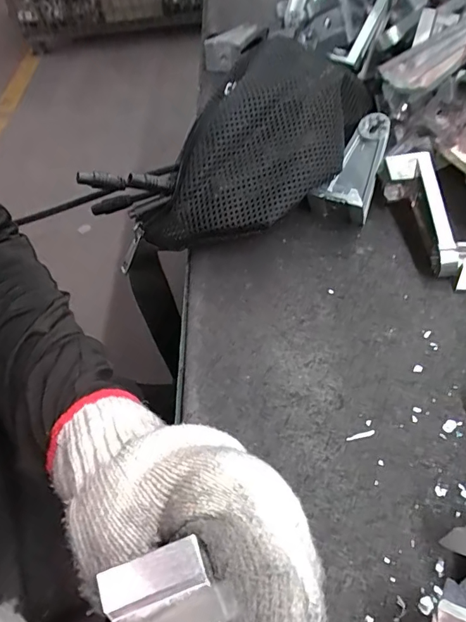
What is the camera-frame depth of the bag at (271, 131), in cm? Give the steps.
Edge pixels: (294, 39), (176, 251)
True size parallel to the image plane ≈ 19.0 cm
Size in pixels = √((294 − 176)² + (251 − 39)²) = 243 px
Focal length ≈ 470 px
Distance = focal length × true size / size in pixels = 470 × 19.0 / 243 = 36.7 cm
